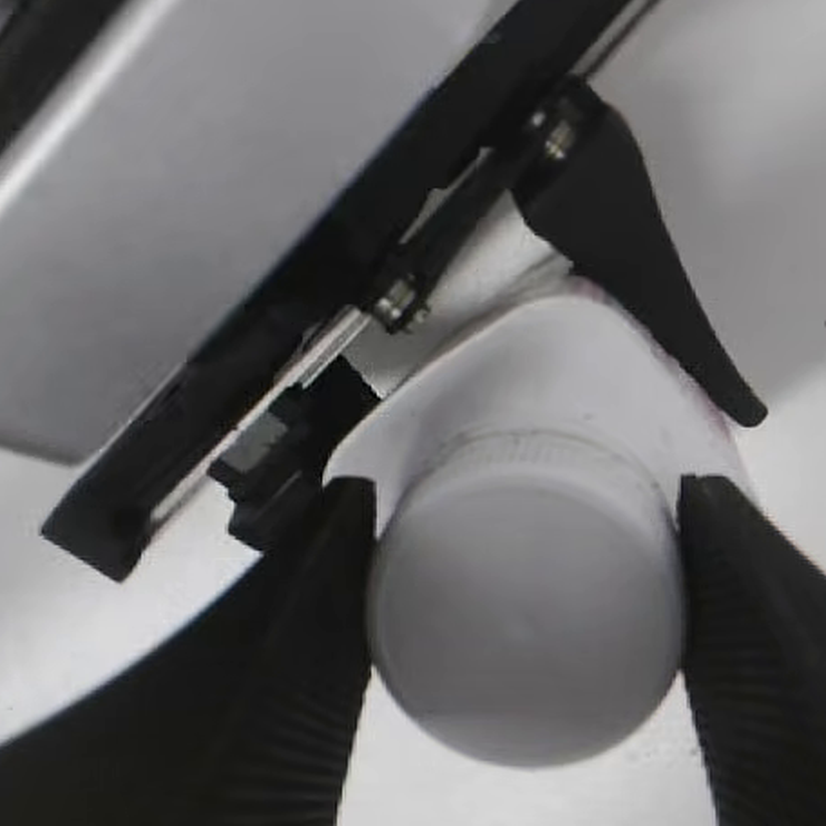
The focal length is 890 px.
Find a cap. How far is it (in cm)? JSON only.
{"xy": [524, 625], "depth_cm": 10.6}
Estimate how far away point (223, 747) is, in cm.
6.5
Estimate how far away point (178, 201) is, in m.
0.076
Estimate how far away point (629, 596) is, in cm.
10.4
